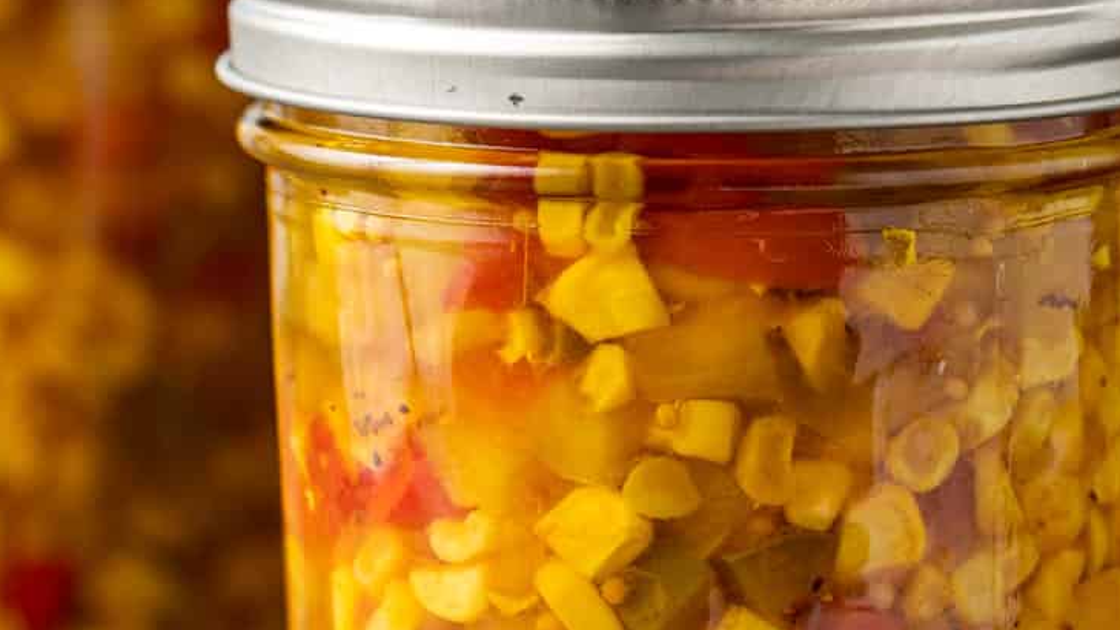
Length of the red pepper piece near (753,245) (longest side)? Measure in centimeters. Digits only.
2.0
